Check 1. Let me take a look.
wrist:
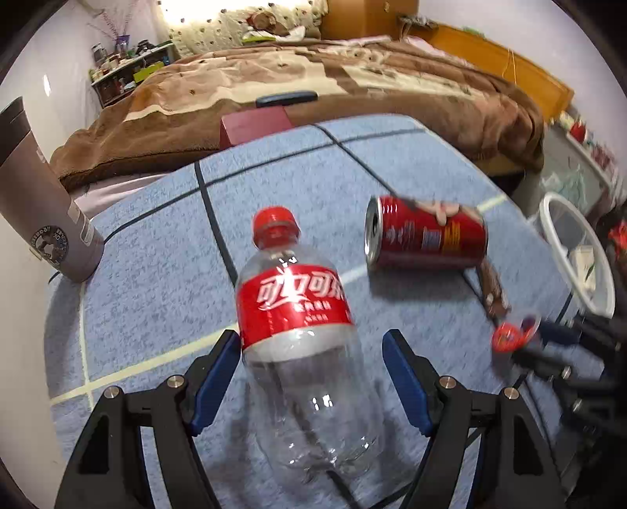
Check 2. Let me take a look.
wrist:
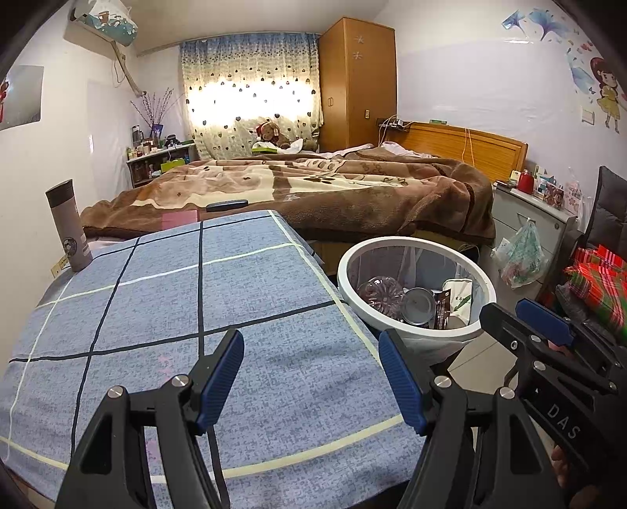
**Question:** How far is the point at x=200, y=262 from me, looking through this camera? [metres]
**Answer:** 0.360 metres

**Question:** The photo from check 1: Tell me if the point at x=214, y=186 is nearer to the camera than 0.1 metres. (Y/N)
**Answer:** N

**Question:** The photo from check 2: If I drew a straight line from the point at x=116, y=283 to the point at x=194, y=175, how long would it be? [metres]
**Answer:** 1.192 metres

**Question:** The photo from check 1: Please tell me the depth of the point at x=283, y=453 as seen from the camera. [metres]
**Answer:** 0.086 metres

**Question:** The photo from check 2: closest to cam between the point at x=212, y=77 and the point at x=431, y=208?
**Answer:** the point at x=431, y=208

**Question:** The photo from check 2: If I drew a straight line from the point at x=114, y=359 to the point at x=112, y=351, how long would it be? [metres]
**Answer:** 0.014 metres

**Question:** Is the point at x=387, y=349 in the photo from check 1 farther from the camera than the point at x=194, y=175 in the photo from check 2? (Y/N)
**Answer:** N

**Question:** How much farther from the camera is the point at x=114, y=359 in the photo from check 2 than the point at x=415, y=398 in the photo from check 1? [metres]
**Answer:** 0.119 metres

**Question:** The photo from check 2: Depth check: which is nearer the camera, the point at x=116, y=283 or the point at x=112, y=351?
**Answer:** the point at x=112, y=351

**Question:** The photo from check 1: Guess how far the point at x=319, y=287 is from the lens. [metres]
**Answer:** 0.117 metres

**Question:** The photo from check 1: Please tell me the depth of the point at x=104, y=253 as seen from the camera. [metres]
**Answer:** 0.199 metres

